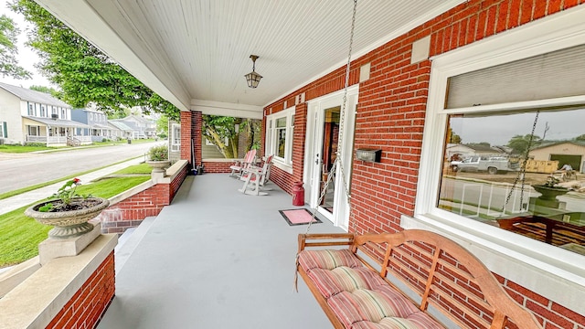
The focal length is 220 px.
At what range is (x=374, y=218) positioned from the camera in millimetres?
2697

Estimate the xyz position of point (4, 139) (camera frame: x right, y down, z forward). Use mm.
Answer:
(-11998, -1046, 9281)

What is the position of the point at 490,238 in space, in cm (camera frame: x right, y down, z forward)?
(146, 55, 164)

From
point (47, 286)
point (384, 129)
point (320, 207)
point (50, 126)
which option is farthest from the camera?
point (50, 126)

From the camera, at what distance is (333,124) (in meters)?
5.01

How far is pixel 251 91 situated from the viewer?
6.13m

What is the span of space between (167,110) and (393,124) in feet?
28.8

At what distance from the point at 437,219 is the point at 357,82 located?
200cm

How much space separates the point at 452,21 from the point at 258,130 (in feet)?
34.2

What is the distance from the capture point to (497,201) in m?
1.87

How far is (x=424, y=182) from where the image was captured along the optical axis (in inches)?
84.4

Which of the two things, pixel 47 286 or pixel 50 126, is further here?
pixel 50 126

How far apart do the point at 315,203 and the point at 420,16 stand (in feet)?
11.0

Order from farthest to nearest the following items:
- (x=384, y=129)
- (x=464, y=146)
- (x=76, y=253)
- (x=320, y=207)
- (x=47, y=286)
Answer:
1. (x=320, y=207)
2. (x=384, y=129)
3. (x=464, y=146)
4. (x=76, y=253)
5. (x=47, y=286)

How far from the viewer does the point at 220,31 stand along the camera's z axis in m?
2.63

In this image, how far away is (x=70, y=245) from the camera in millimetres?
1488

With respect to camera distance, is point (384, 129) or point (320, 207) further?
point (320, 207)

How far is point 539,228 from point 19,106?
24161 millimetres

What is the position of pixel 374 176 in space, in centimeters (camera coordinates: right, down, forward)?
(100, 15, 272)

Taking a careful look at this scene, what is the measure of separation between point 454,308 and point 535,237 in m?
0.81

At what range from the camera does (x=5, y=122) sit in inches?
433

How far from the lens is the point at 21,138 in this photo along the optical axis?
11.9m

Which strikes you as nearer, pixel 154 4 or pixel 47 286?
pixel 47 286
